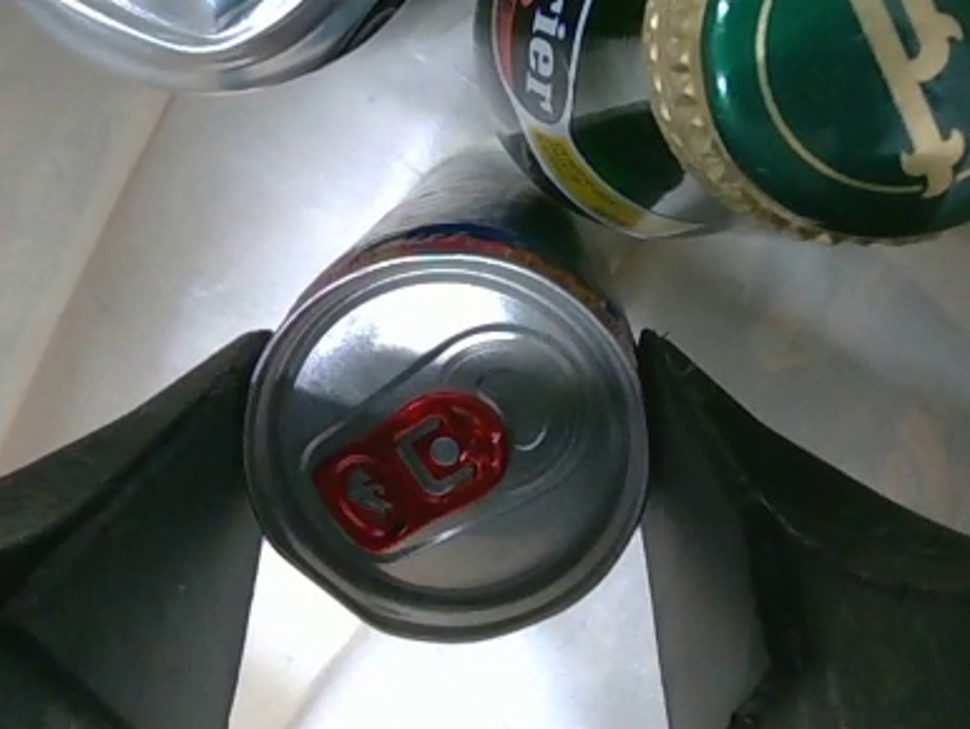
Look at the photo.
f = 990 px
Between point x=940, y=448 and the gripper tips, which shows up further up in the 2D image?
The gripper tips.
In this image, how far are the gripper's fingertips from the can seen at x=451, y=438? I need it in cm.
3.1 cm.
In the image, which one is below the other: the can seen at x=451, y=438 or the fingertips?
The can seen at x=451, y=438.
